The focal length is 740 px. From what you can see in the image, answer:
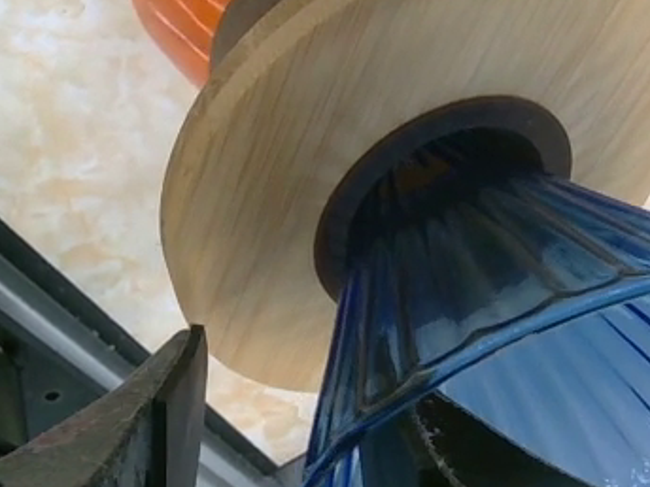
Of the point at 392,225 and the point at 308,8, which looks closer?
the point at 308,8

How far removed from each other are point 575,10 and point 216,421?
1.190 ft

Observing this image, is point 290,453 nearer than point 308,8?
No

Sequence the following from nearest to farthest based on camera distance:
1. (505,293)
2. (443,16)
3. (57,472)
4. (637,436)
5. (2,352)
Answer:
(57,472) → (505,293) → (443,16) → (637,436) → (2,352)

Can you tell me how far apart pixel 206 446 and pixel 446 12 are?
0.38 metres

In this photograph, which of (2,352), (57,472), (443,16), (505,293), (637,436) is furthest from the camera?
(2,352)

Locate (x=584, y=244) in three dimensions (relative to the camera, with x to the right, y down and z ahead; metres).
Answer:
(0.039, 0.000, 0.112)

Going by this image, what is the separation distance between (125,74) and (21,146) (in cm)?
4.8

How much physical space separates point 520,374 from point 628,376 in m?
0.02

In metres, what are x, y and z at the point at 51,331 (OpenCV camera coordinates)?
(-0.126, 0.040, 0.336)

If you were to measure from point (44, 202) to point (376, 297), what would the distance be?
20.5 cm

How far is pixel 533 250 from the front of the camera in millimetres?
115

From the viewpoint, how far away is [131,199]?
12.07 inches

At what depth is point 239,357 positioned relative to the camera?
0.539 ft

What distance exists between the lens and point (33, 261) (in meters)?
0.31

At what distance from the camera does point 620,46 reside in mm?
147

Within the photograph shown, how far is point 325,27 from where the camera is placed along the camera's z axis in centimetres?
12.0

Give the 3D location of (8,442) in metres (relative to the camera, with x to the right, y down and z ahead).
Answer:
(-0.120, 0.076, 0.276)

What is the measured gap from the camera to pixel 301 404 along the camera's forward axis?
461 mm

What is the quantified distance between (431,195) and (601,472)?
0.219 feet

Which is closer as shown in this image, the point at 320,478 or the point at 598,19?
the point at 320,478

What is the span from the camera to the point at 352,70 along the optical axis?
127 mm

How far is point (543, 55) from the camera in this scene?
14.1 centimetres
